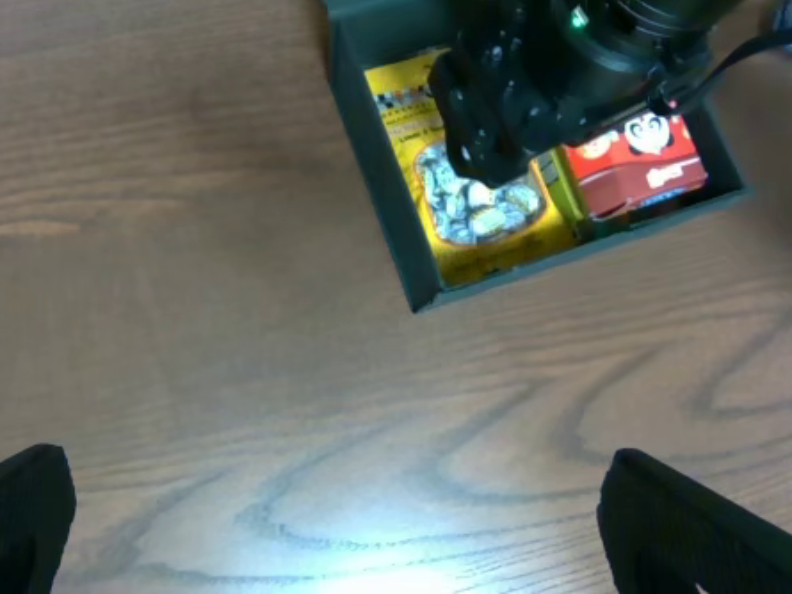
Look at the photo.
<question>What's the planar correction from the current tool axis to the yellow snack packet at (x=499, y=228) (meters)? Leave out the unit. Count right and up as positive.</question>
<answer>(0.108, -0.066)</answer>
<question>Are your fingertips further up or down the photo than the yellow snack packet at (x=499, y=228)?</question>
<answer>down</answer>
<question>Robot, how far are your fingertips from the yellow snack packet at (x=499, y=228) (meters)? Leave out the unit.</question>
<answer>0.306</answer>
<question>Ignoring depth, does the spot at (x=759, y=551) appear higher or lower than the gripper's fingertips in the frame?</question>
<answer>lower</answer>
